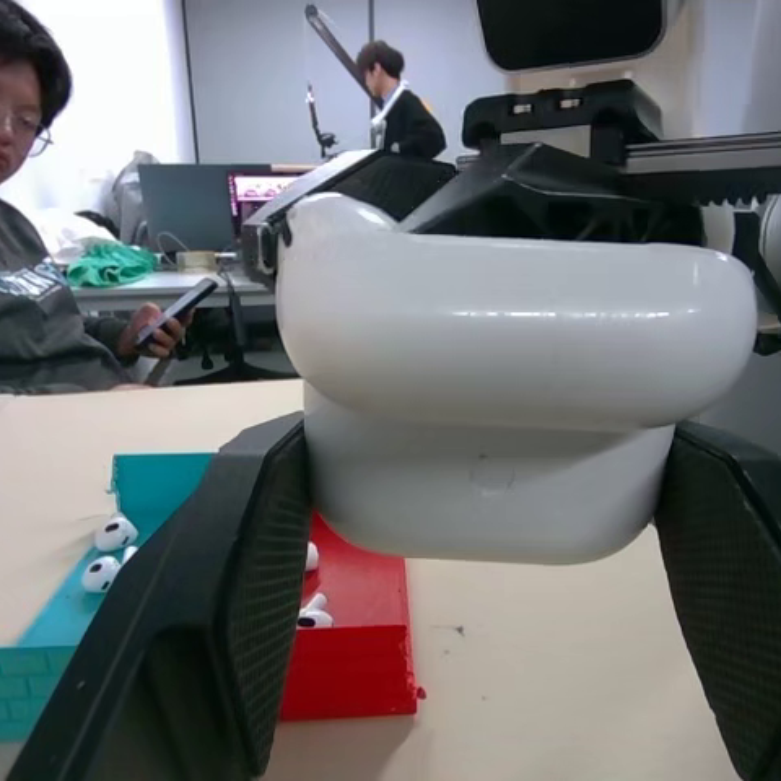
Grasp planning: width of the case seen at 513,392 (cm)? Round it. 4 centimetres
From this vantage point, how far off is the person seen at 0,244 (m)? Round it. 0.88 metres
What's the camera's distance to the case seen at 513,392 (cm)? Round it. 7 centimetres
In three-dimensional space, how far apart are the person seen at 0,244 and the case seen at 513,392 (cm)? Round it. 103 centimetres
